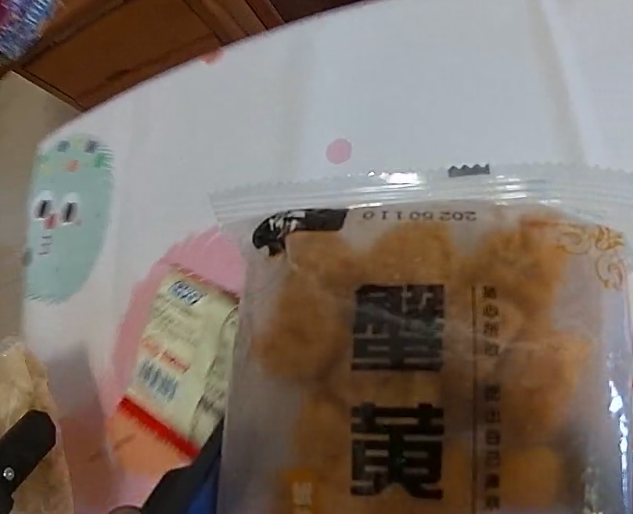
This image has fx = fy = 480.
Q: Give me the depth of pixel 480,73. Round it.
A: 0.20m.
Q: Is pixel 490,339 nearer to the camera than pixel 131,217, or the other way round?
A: Pixel 490,339.
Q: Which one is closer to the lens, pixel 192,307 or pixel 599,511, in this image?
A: Pixel 599,511.
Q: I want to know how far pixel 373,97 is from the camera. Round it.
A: 0.22m.
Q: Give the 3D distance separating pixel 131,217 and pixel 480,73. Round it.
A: 0.20m.
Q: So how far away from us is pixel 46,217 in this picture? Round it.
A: 0.29m.
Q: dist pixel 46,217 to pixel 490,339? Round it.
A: 0.31m.
